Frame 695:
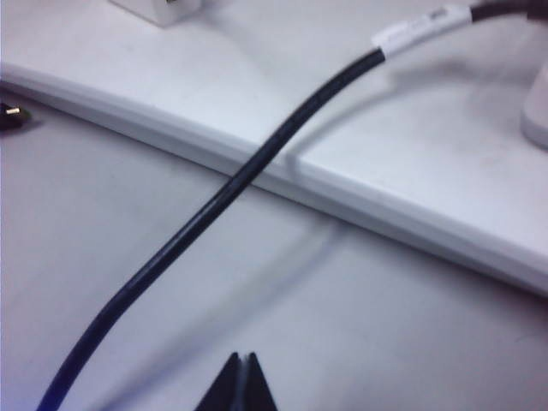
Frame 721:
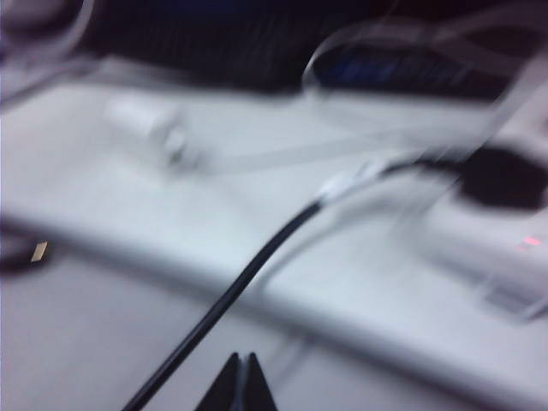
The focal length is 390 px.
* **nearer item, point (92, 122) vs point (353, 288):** point (353, 288)
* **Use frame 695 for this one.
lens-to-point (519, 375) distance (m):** 0.145
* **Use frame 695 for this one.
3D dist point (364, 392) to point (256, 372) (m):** 0.079
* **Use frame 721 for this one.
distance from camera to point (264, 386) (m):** 0.081
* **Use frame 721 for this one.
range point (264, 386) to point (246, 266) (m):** 0.140
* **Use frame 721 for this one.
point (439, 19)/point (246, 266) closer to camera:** point (246, 266)
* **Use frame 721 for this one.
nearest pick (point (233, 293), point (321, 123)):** point (233, 293)
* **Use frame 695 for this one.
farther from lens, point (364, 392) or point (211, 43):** point (211, 43)
